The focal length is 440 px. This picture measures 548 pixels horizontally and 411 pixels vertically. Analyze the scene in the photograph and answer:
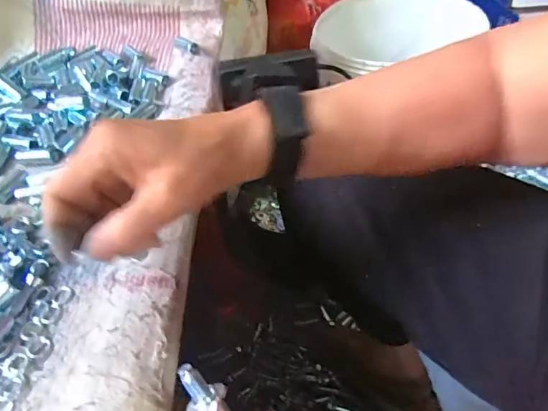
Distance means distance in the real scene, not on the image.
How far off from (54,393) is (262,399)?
0.492 metres

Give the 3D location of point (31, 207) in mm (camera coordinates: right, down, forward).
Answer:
(-200, 2, 360)

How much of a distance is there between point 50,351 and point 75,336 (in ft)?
0.053

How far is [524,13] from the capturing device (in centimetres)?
98.2

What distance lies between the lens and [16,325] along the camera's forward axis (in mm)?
287

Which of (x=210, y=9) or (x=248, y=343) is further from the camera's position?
(x=248, y=343)

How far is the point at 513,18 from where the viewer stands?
990 mm

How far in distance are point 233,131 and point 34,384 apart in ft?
0.633

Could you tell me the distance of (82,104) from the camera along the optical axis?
42.0cm

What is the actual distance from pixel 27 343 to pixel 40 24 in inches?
15.96

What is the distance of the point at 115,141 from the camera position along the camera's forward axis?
0.221m

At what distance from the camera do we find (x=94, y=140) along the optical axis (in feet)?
0.723

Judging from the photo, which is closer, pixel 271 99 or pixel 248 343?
pixel 271 99

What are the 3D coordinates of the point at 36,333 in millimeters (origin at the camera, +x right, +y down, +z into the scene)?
(-155, 84, 282)

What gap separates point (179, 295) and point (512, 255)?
291 millimetres

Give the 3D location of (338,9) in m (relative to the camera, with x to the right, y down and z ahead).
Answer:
(0.129, -0.391, 0.880)

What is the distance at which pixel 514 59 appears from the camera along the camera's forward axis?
0.270 m

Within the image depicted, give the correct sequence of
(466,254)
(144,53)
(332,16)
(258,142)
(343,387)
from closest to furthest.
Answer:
(258,142) < (466,254) < (144,53) < (343,387) < (332,16)

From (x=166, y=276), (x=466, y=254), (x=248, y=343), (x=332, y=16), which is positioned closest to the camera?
(x=166, y=276)

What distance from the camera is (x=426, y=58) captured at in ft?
0.944

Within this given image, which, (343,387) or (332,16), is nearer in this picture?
(343,387)

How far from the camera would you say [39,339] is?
0.917 ft

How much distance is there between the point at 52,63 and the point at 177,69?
14.5 centimetres
